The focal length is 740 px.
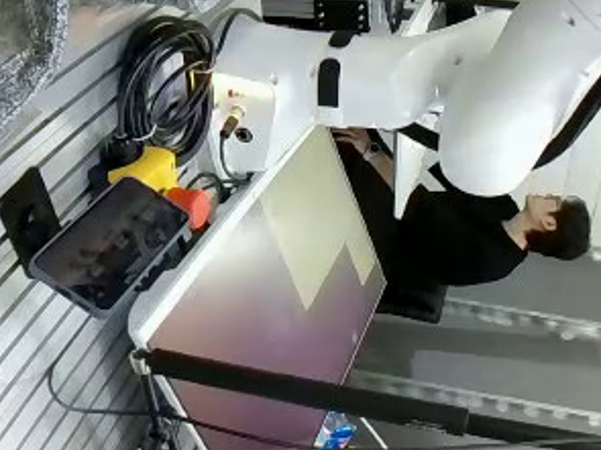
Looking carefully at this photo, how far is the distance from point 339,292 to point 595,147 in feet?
9.549

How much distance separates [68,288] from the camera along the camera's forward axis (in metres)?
0.519

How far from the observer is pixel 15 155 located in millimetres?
571

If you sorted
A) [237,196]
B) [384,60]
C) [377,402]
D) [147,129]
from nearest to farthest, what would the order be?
[377,402] → [147,129] → [384,60] → [237,196]

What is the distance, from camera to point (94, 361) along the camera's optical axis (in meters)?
0.719

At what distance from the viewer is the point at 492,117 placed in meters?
0.738

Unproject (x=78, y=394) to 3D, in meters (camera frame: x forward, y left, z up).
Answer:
(0.693, 0.220, -0.164)

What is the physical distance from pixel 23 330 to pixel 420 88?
50.4cm

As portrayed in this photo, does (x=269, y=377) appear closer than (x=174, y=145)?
Yes

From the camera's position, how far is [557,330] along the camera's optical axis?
11.919 feet

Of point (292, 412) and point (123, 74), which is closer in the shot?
point (123, 74)

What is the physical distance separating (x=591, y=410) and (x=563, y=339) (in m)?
0.451

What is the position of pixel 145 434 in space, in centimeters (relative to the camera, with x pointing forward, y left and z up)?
(82.0, 18.1, -24.2)

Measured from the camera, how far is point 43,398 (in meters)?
0.640

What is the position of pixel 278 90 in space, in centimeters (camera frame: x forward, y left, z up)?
(84.9, 2.6, 15.7)

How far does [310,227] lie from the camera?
1.108m

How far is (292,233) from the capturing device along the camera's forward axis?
3.449 feet

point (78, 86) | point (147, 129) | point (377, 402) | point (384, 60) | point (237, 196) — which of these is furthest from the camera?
point (237, 196)

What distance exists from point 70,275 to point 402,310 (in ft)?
8.039

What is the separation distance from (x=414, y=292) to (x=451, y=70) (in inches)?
78.69

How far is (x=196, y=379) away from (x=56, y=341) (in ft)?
0.470

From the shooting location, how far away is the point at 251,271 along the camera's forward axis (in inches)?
36.77

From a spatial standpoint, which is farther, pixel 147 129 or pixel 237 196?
pixel 237 196
